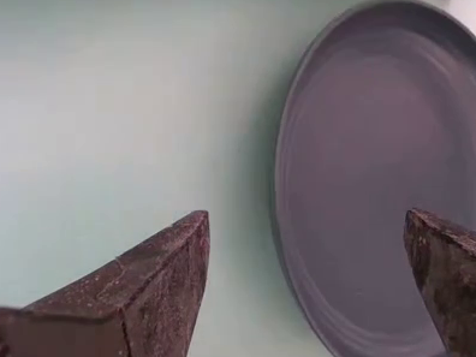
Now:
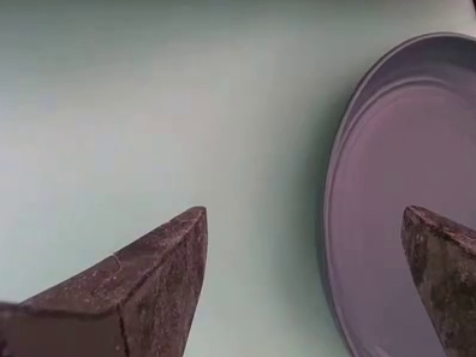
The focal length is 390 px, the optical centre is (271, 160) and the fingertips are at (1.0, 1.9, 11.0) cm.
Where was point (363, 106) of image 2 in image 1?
[314, 73]
